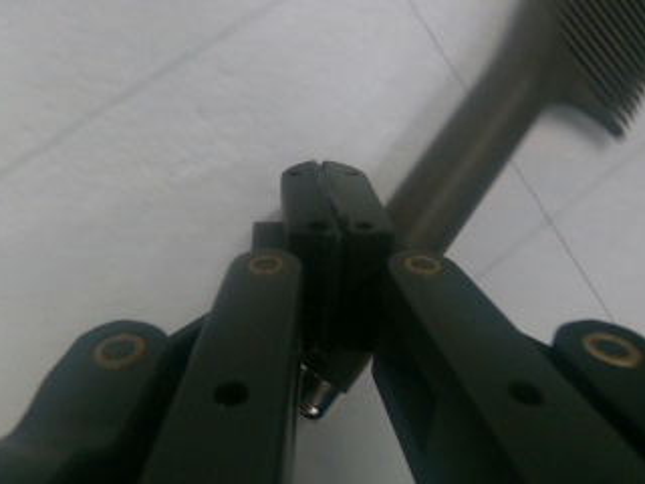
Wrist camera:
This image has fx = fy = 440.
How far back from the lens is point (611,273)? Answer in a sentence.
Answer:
I'd say 5.4 inches.
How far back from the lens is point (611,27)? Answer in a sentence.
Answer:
I'd say 5.2 inches.
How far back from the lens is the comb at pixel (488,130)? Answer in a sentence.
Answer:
I'd say 4.8 inches.
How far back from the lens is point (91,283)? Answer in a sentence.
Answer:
I'd say 4.1 inches.
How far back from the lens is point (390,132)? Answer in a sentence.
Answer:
I'd say 4.8 inches.
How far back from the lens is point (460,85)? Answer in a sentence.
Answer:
I'd say 4.9 inches.
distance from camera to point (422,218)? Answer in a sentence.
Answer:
It's 4.3 inches away.
